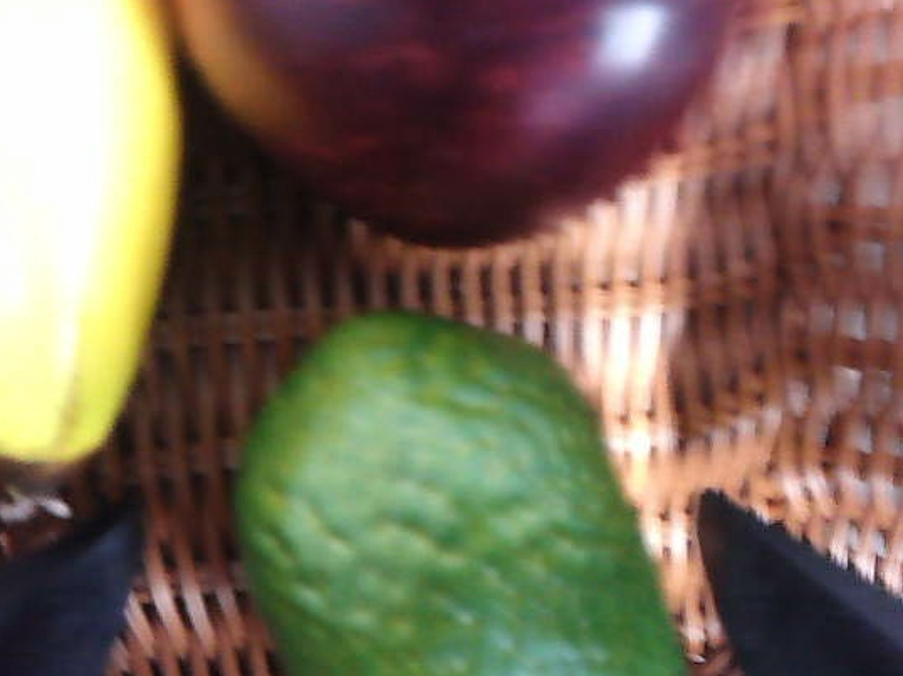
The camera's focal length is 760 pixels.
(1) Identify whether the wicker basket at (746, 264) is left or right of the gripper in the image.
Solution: right
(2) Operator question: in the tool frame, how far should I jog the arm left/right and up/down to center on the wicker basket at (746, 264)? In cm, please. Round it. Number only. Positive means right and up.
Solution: (6, 3)
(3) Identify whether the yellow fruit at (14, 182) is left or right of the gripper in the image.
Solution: left
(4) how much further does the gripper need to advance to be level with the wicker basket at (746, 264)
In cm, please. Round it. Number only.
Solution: 3
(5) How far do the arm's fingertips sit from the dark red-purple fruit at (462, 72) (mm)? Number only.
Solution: 75
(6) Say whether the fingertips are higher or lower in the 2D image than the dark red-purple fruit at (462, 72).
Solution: lower
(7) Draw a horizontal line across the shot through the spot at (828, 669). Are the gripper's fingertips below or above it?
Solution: above
